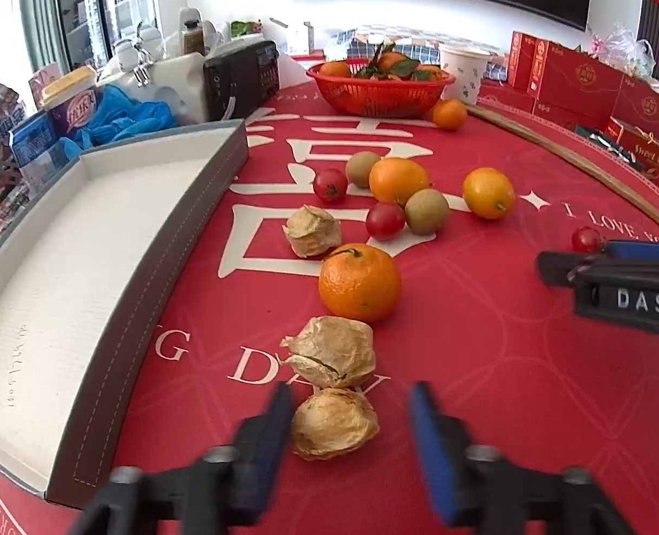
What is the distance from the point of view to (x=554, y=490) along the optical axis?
53mm

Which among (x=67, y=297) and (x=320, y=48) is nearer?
(x=67, y=297)

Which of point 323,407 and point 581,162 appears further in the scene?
point 581,162

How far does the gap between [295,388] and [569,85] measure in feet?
5.127

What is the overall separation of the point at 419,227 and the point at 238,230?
11.1 cm

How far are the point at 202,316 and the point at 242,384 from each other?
4.6cm

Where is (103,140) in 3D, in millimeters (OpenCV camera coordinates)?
(-272, -161, 311)

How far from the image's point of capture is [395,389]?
126mm

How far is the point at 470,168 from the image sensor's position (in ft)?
0.843

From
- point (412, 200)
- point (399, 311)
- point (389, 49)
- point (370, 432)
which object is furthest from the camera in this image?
point (389, 49)

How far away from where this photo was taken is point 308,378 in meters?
0.114

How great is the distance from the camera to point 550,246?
185 mm

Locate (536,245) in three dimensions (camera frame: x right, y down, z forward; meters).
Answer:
(0.134, -0.018, 0.186)

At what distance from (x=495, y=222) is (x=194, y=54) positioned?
1.138 ft

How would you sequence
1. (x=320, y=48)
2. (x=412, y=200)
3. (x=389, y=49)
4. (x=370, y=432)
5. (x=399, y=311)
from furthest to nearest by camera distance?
1. (x=320, y=48)
2. (x=389, y=49)
3. (x=412, y=200)
4. (x=399, y=311)
5. (x=370, y=432)

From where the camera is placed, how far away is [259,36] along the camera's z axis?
1.344 ft

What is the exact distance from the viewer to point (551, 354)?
0.426ft

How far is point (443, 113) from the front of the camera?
11.90 inches

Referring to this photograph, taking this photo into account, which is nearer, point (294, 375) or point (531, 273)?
point (294, 375)

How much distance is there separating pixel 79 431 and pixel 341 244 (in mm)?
163

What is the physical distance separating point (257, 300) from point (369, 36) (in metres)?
1.592

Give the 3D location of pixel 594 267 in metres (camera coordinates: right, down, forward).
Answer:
(0.109, -0.004, 0.105)

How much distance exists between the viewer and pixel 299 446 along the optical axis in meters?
0.096
